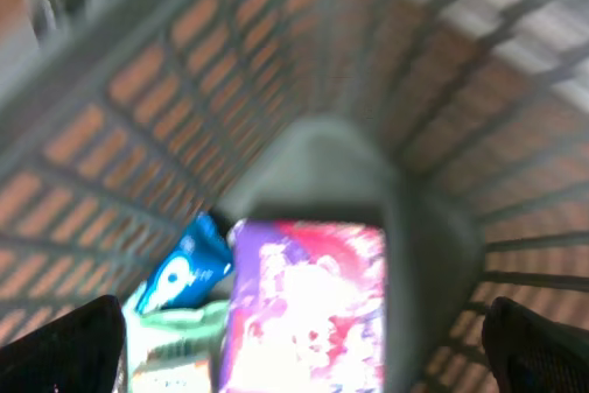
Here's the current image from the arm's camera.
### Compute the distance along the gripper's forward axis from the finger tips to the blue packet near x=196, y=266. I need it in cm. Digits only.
17.3

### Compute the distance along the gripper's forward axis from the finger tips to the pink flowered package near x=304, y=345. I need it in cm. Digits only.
12.7

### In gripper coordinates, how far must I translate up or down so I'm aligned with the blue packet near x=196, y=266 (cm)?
12.3 down

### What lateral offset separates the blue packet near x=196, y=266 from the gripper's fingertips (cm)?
8.5 to the left

